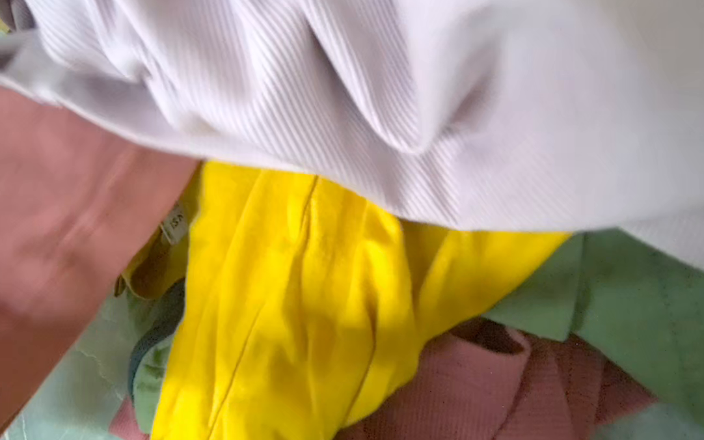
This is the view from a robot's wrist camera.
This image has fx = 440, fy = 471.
point-to-point distance the surface at (639, 328)–the surface at (645, 403) (cm) ... 3.2
the surface at (639, 328) camera distance (cm) ... 12.9
true distance the surface at (237, 69) to the surface at (395, 233) (cm) ... 5.8
the surface at (284, 21) depth value (cm) ... 9.1
